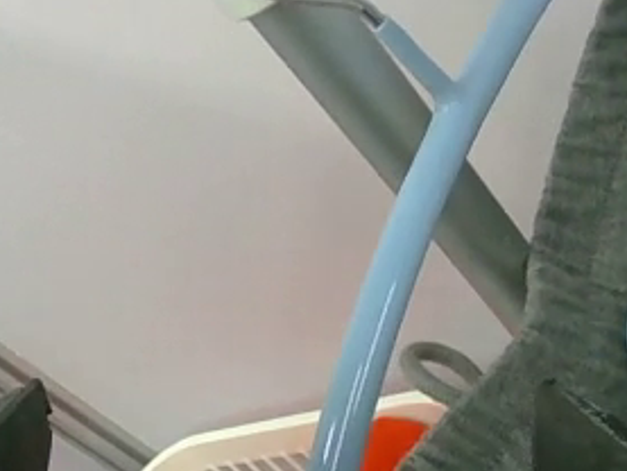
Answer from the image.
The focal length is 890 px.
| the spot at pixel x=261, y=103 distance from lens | 0.504 meters. |
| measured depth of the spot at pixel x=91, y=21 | 0.492 meters. |
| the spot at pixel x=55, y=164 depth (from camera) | 0.585 meters. |
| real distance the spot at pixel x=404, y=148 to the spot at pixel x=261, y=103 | 0.300 meters. |
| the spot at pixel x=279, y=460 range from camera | 0.736 meters. |
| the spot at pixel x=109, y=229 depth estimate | 0.620 meters. |
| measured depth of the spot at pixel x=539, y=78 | 0.449 meters. |
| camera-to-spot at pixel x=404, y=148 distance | 0.213 meters. |
